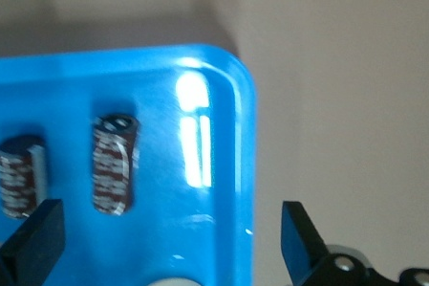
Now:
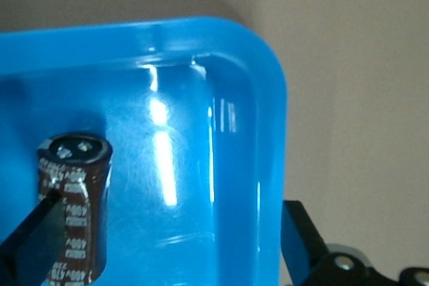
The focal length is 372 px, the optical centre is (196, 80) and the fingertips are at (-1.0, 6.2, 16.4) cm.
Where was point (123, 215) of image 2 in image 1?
[147, 172]
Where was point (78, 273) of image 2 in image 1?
[119, 203]
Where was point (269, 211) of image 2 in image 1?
[247, 195]
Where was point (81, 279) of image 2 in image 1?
[120, 208]
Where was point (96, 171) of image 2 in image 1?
[130, 139]
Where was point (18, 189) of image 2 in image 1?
[80, 149]
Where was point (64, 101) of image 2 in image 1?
[109, 93]
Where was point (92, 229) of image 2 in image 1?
[127, 176]
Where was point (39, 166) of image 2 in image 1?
[94, 134]
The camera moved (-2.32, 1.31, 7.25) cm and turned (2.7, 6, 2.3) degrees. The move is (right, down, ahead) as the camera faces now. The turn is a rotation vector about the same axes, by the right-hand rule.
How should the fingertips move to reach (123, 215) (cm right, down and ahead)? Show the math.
In image 1: (147, 172)
Lens distortion: small, but the point shifts too little to triangulate reliably
Estimated depth ≈ 18.5 cm
Right of the camera = (x − centre x) × depth / focal length = (123 − 196) × 18.5 / 372 = -3.6 cm
Down from the camera = (y − centre y) × depth / focal length = (215 − 80) × 18.5 / 372 = 6.7 cm
From the fingertips = (right, down, depth) − fingertips = (-3.6, 6.7, 18.5) − (-1.0, 6.2, 16.4) = (-2.6, 0.5, 2.1) cm
Would closing now pinch that exact spot? no
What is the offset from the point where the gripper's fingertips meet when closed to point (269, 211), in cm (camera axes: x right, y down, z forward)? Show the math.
In image 1: (247, 195)
Lens distortion: small
Without the rotation = (247, 195) rotated by (-2.7, -6, -2.3) degrees = (213, 212)
Disparity in x = 213 − 269 = -56 px
Pixels from centre = 213 − 196 = 17 px
Depth = (focal length × move right − pixels from centre × move ahead) / disparity = (372 × (-2.32) − 17 × 7.25) / (-56) = (-863.04 − 123.25) / (-56) = -986.29 / (-56) = 17.6 cm
Right of the camera = (x − centre x) × depth / focal length = (269 − 196) × 17.6 / 372 = 3.5 cm
Down from the camera = (y − centre y) × depth / focal length = (211 − 80) × 17.6 / 372 = 6.2 cm
From the fingertips = (right, down, depth) − fingertips = (3.5, 6.2, 17.6) − (-1.0, 6.2, 16.4) = (4.5, 0.0, 1.2) cm
Would closing now pinch that exact spot? maybe
